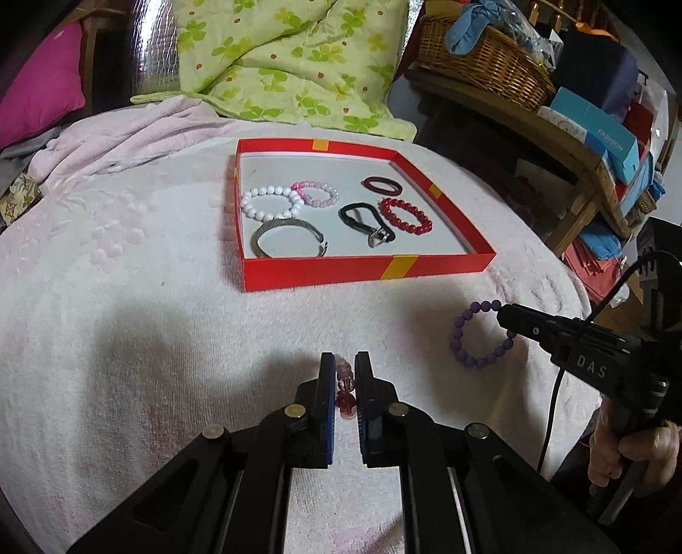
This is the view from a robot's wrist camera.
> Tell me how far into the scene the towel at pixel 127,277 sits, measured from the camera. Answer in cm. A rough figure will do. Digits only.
16
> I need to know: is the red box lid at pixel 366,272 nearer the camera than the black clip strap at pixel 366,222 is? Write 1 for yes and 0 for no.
1
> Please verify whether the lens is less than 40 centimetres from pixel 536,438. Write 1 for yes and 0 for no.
1
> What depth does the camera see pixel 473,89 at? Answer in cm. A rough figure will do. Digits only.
51
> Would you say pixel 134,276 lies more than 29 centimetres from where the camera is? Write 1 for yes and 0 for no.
0
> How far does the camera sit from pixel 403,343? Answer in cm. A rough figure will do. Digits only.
19
